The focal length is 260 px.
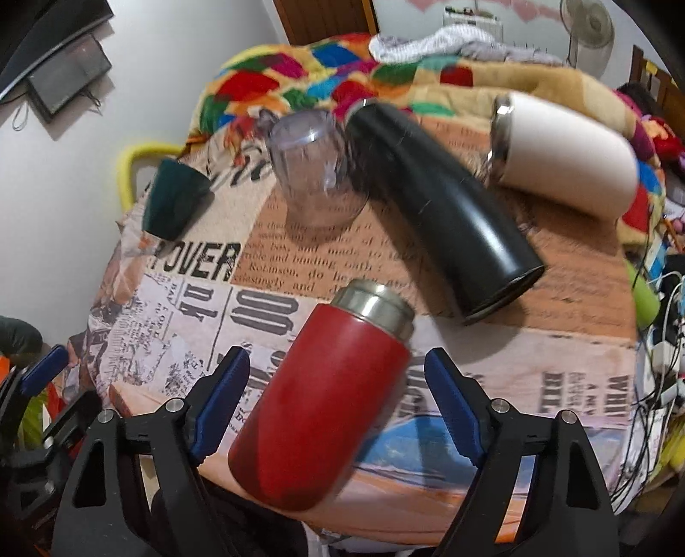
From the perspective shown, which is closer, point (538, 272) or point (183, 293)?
point (538, 272)

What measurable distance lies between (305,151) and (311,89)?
0.619 m

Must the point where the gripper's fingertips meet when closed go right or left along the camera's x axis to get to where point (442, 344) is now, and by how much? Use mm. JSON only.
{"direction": "right", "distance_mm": 68}

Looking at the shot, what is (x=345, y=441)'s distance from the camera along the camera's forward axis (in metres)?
0.112

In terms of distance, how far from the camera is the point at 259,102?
0.497 metres

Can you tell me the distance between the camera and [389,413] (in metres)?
0.147

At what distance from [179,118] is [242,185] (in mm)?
1432

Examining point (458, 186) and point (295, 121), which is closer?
point (458, 186)

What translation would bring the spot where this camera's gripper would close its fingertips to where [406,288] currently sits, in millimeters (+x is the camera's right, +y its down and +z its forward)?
(48, -33, 49)

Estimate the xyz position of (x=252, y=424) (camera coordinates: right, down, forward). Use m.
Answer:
(-0.042, 0.072, 0.118)

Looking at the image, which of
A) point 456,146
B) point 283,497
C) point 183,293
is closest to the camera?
point 283,497

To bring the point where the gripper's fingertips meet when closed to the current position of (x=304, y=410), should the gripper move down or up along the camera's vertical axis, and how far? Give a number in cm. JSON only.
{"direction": "down", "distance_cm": 2.1}

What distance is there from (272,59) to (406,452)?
3.008ft

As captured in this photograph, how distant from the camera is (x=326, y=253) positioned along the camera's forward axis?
208 mm

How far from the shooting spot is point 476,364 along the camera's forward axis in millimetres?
144

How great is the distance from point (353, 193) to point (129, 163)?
1.296 meters

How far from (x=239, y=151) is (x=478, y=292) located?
46.9 centimetres

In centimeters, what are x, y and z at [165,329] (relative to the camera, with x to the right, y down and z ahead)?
(-17.0, 4.6, 22.6)

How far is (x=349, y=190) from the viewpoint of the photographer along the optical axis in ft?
0.672

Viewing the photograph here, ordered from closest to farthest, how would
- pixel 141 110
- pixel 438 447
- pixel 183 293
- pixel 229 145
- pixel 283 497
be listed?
pixel 283 497, pixel 438 447, pixel 183 293, pixel 229 145, pixel 141 110

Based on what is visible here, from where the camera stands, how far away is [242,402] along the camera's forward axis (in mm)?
173

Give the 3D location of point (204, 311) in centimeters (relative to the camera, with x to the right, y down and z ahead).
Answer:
(-11.7, 2.6, 21.9)

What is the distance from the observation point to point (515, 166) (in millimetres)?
148

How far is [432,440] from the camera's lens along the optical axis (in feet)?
0.432

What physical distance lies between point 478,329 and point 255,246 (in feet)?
0.640

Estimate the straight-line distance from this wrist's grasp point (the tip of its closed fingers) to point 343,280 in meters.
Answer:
0.076

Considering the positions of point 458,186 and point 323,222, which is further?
point 323,222
